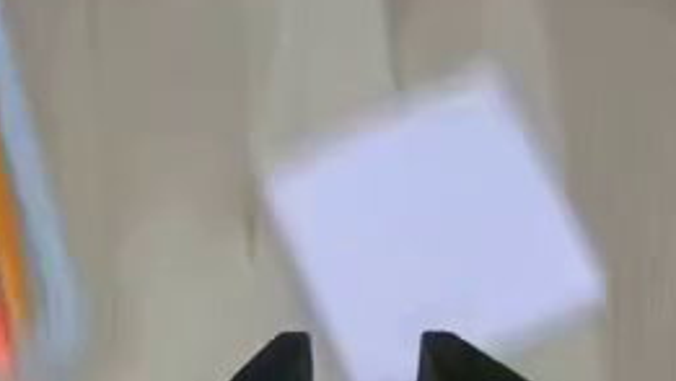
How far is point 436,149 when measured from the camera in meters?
0.259

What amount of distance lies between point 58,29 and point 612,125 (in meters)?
0.185

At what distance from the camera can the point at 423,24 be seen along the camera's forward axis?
27.5 cm

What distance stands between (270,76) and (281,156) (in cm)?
2.8

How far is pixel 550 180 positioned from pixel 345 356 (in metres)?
0.081

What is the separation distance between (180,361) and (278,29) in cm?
11.2

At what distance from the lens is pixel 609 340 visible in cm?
24.2

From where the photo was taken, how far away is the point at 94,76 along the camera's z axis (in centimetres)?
28.1

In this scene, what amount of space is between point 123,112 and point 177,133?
0.068ft

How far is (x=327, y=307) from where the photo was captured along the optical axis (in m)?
0.249

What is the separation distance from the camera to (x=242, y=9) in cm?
28.3

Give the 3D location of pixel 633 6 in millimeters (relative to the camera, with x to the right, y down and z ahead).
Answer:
(91, -57, 271)

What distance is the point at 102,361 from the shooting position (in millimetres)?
253

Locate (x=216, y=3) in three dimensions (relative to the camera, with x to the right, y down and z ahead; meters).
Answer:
(-0.042, -0.063, 0.284)

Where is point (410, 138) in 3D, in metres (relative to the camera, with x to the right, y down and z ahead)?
(0.022, -0.016, 0.261)

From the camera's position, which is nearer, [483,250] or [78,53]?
[483,250]

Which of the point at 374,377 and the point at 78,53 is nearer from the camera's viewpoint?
the point at 374,377

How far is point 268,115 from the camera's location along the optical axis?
271mm

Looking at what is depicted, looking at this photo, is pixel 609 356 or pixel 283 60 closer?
pixel 609 356

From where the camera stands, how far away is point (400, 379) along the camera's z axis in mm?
242

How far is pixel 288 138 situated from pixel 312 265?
4.2 centimetres
